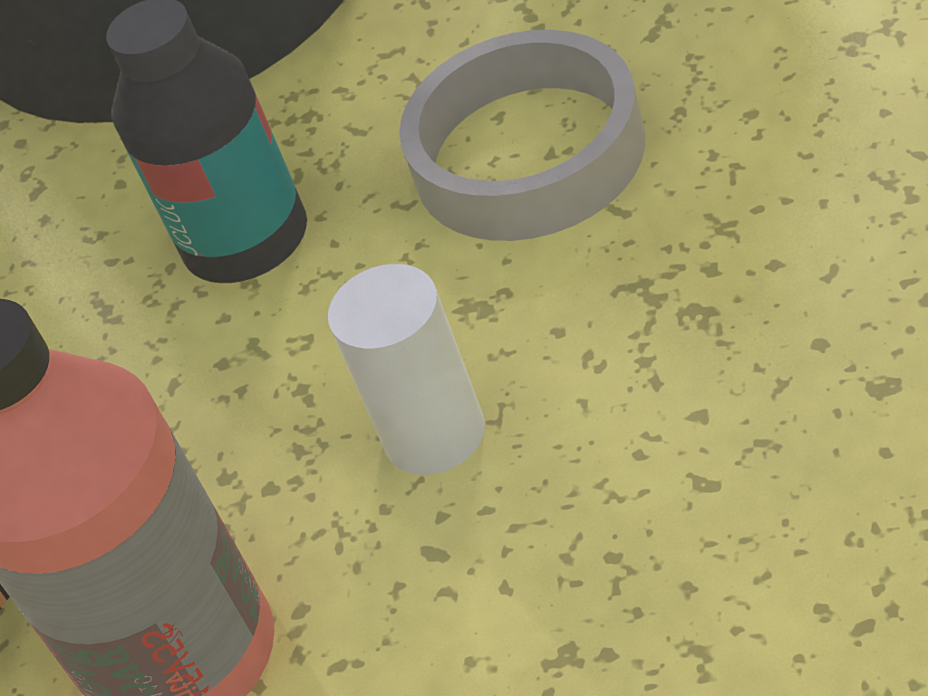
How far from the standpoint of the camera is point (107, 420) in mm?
542

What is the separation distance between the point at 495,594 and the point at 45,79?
33.2 centimetres

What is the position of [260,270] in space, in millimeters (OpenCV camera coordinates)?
(-78, -30, 743)

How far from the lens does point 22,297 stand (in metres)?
0.770

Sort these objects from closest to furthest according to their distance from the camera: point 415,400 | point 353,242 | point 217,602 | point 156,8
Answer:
point 217,602 → point 415,400 → point 156,8 → point 353,242

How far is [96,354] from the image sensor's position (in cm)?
73.8

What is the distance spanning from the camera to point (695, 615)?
1.960ft

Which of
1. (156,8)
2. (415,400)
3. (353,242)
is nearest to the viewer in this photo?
(415,400)

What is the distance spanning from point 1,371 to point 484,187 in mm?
244

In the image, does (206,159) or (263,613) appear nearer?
(263,613)

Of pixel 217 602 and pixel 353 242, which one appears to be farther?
pixel 353 242

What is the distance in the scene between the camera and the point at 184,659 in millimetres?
590

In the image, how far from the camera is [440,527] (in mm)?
644

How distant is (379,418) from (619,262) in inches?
4.60

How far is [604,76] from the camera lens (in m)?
0.745

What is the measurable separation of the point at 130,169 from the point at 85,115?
0.042 m

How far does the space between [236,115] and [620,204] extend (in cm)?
14.5

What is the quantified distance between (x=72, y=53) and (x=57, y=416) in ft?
1.008

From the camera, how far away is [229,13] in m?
0.801

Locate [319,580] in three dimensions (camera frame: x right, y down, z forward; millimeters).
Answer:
(-48, 77, 642)

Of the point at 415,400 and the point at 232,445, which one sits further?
the point at 232,445

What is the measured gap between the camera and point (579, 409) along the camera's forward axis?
2.174 feet

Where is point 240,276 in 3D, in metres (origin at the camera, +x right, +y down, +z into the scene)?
(-0.085, -0.027, 0.743)
